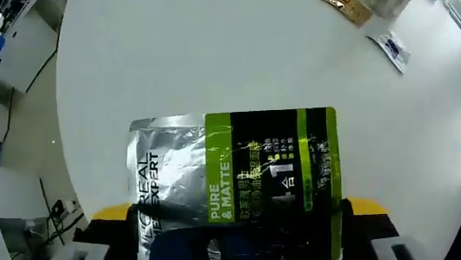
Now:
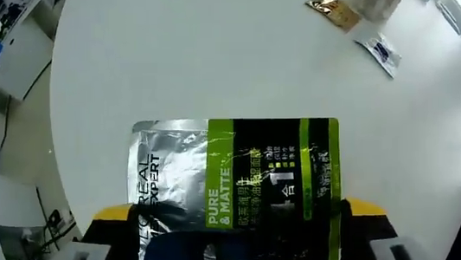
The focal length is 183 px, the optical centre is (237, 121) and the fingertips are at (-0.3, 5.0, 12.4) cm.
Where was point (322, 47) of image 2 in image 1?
[333, 42]
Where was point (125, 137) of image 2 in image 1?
[124, 135]
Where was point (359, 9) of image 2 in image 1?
[370, 4]
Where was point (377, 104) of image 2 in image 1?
[387, 100]
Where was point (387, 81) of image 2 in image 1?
[396, 77]
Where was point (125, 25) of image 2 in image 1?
[129, 18]
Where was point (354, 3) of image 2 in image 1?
out of view
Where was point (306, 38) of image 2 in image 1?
[319, 32]
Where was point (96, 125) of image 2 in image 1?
[96, 120]
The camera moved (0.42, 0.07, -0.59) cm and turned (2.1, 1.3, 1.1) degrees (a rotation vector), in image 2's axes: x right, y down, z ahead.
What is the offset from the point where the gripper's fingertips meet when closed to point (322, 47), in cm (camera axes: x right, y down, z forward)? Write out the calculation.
Match in image 1: (333, 42)
Lens distortion: too large to triangulate
Depth by eye ~ 15.9 cm
Right of the camera ~ 8.5 cm
Down from the camera ~ -7.5 cm
From the fingertips = (right, down, depth) - fingertips = (8.5, -7.5, 15.9) - (-0.3, 5.0, 12.4) = (8.8, -12.5, 3.5) cm
Between the fingers? no
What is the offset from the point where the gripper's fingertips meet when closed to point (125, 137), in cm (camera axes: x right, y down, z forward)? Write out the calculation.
Match in image 1: (124, 135)
Lens distortion: too large to triangulate
Depth by eye ~ 13.4 cm
Right of the camera ~ -9.5 cm
Down from the camera ~ 1.3 cm
From the fingertips = (right, down, depth) - fingertips = (-9.5, 1.3, 13.4) - (-0.3, 5.0, 12.4) = (-9.2, -3.7, 1.0) cm
Between the fingers? no
